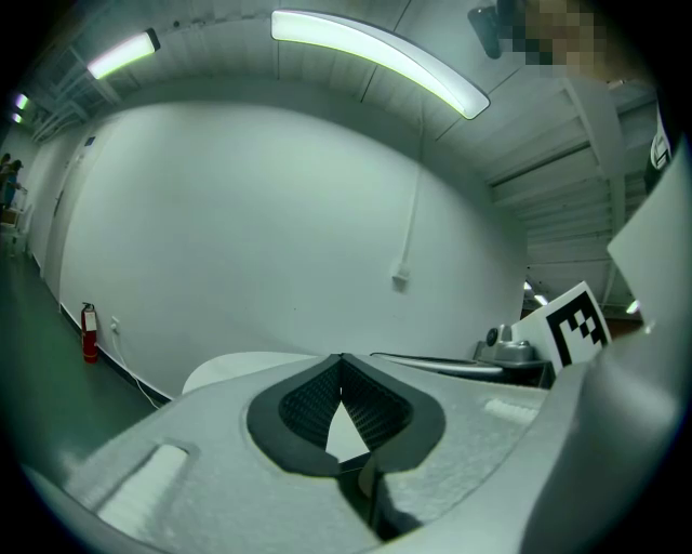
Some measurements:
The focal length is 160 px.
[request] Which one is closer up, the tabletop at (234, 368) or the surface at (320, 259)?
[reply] tabletop at (234, 368)
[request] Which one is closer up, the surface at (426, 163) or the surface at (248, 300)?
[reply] surface at (248, 300)
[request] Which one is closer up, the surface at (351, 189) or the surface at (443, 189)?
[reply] surface at (351, 189)
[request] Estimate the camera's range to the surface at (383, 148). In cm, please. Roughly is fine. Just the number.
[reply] 100
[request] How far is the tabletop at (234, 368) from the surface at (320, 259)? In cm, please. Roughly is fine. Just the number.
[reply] 63
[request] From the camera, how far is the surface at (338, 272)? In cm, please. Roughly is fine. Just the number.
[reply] 88
